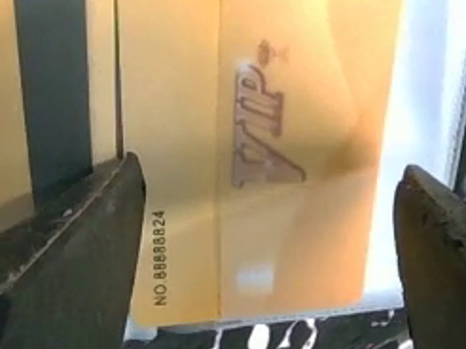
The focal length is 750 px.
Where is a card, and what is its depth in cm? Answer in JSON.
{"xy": [258, 59], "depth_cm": 14.3}
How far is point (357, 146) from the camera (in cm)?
15.8
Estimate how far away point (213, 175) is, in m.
0.152
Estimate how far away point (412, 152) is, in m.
0.163
